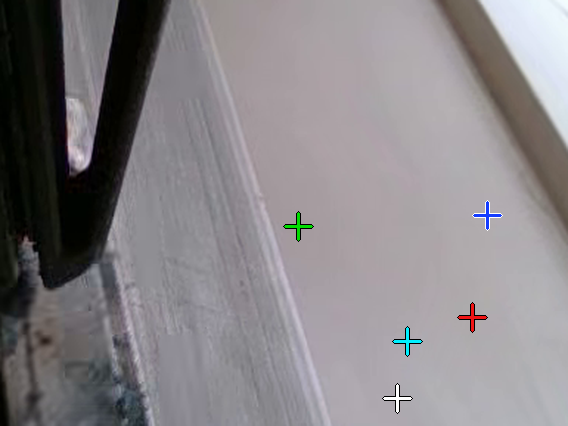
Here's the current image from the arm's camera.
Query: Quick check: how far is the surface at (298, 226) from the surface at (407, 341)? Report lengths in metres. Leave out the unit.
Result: 0.091
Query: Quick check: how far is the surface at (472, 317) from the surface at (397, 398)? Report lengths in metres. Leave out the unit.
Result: 0.136
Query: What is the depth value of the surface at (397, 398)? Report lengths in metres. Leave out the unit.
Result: 0.533
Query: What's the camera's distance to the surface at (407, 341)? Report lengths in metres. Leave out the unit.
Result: 0.577
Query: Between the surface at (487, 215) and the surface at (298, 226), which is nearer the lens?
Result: surface at (298, 226)
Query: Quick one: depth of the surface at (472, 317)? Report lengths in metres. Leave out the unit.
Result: 0.651
